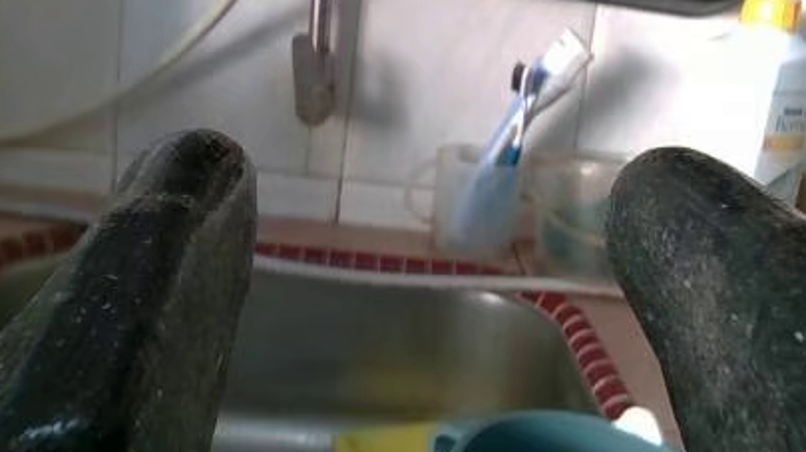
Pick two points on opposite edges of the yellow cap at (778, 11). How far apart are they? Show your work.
Real size ≈ 3.8 cm
Opposite edges: (744, 5), (798, 15)
Size in the image = sqrt((798 - 744)^2 + (15 - 5)^2) = 55 px
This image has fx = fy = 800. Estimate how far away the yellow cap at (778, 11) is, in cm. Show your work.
Distance from the camera = focal length * real size / size in the image = 800 * 3.8 / 55 = 55.3 cm
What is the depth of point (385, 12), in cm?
65.1
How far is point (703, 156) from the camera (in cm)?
9.7
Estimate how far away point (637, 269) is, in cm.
9.6
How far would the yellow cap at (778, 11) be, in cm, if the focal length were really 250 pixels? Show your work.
Distance from the camera = focal length * real size / size in the image = 250 * 3.8 / 55 = 17.3 cm
